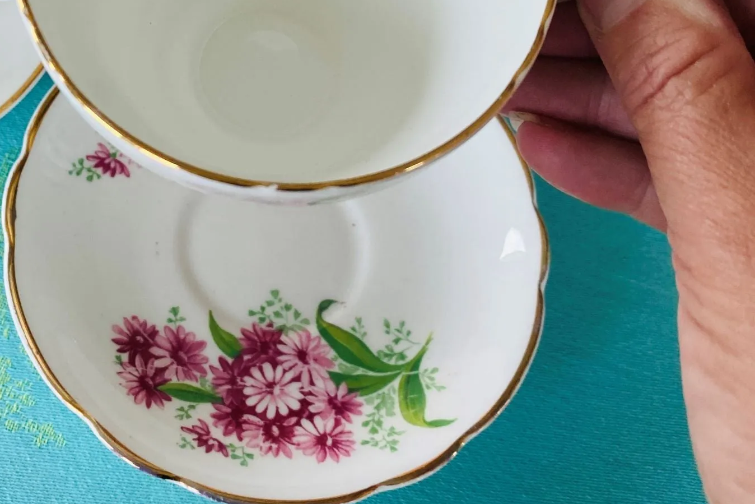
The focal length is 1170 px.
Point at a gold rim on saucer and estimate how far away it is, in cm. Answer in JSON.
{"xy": [202, 488], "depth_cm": 26.0}
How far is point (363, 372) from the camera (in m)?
0.287
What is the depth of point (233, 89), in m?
0.332
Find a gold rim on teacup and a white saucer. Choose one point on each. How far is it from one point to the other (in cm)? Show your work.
Gold rim on teacup: at (264, 182), depth ~ 21.7 cm
White saucer: at (298, 273), depth ~ 30.4 cm
Difference across the image ~ 3.1 cm
Depth difference = 30.4 - 21.7 = 8.7 cm
Total distance = sqrt(difference across the image**2 + depth difference**2) = sqrt(3.1**2 + 8.7**2) = 9.2 cm
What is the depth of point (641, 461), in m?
0.292
